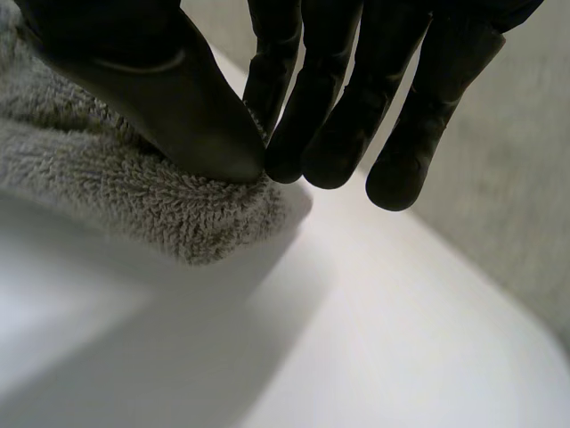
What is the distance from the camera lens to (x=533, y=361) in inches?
16.87

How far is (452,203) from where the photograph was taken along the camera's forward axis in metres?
0.574

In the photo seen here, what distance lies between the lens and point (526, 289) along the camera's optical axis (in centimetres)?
55.8

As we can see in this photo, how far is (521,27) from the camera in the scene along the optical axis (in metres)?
0.479

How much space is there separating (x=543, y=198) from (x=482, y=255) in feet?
0.405

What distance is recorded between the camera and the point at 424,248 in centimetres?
51.5

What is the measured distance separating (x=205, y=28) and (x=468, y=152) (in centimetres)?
53.9

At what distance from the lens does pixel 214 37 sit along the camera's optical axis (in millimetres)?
687

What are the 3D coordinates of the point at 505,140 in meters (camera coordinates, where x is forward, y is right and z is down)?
(0.521, 0.335, -0.106)

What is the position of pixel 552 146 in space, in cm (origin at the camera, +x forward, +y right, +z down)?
(49.8, 38.8, -9.2)

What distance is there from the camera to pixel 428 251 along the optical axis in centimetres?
51.6

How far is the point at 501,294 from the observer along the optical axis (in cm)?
55.1

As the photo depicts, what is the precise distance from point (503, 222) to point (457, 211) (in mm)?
68

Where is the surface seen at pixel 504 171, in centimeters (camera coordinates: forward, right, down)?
(53.1, 34.0, -6.0)

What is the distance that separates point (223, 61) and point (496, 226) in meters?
0.557

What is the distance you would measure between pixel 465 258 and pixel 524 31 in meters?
0.344

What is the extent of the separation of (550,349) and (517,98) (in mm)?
362

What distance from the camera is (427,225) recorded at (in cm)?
59.7
